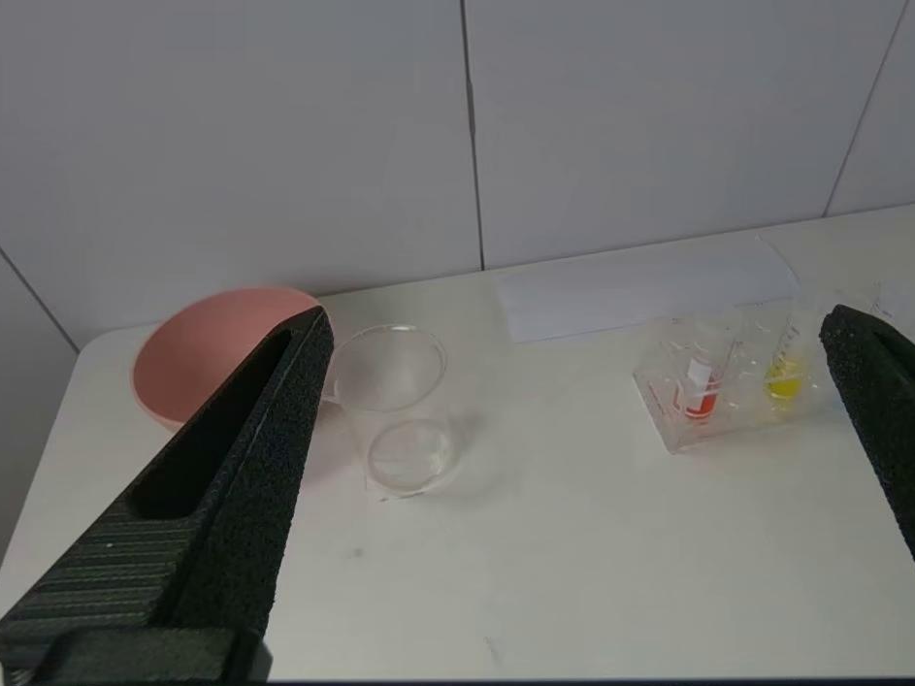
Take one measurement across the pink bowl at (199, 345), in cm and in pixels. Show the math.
Physical size ~ 13.3 cm
Opposite edges: (140, 403), (269, 287)
Size in the image = sqrt((269 - 140)**2 + (403 - 287)**2) = 173 px
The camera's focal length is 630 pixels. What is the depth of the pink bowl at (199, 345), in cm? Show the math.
Distance = focal length * physical size / size in the image = 630 * 13.3 / 173 = 48.4 cm
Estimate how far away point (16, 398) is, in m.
0.626
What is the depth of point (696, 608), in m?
0.412
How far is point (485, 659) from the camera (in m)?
0.392
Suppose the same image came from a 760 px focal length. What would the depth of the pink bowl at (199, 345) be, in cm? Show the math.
Distance = focal length * physical size / size in the image = 760 * 13.3 / 173 = 58.4 cm
